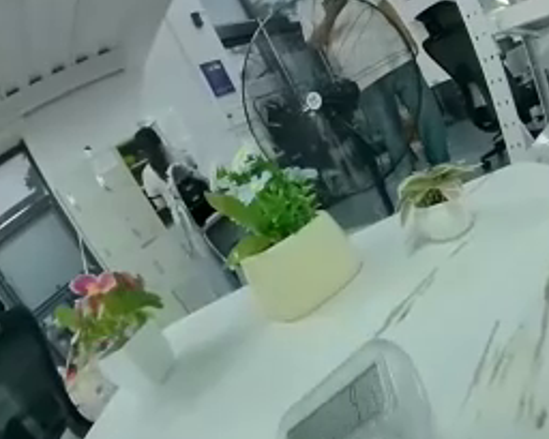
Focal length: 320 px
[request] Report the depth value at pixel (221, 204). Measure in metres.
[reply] approx. 0.35 meters
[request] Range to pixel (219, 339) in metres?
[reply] approx. 0.39 meters
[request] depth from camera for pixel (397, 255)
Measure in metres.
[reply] approx. 0.33 meters
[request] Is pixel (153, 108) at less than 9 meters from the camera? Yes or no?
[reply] yes
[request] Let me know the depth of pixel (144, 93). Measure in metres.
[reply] approx. 3.62 meters
